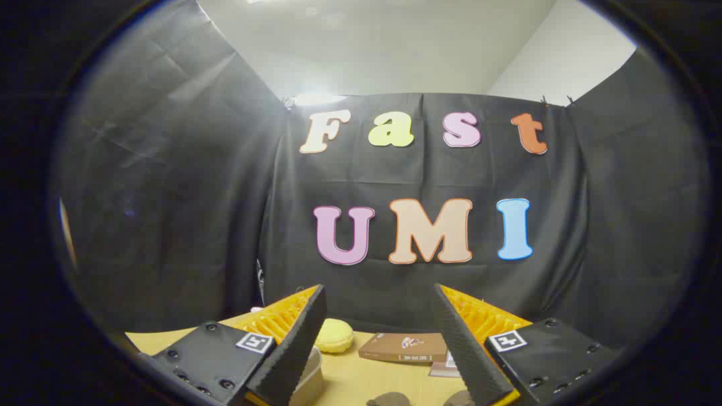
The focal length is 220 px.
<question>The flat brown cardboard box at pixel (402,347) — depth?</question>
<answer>50.9 centimetres.</answer>
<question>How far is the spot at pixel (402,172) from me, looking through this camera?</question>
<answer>102.8 centimetres.</answer>
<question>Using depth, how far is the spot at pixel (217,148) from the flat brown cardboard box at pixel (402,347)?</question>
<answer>109.9 centimetres.</answer>
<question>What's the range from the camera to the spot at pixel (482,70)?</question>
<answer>189.2 centimetres.</answer>
